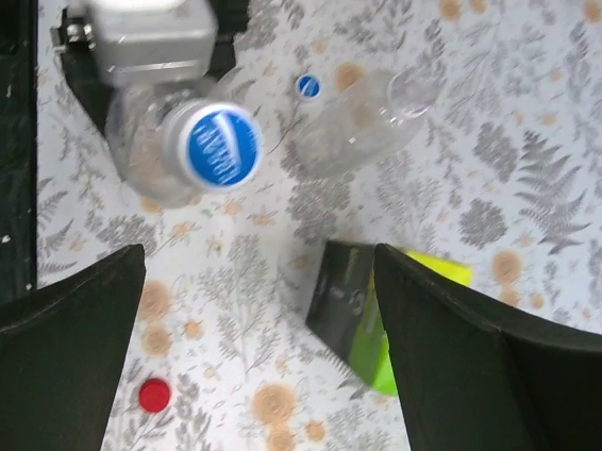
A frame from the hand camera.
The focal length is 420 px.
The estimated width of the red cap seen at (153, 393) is three centimetres.
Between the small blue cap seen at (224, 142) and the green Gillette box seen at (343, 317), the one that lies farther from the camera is the green Gillette box.
